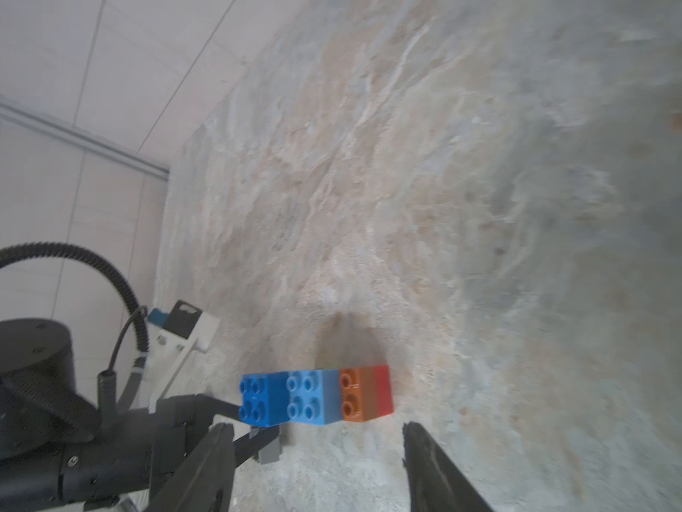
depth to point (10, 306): 51 cm.
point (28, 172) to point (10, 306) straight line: 26 cm.
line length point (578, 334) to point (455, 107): 16 cm.
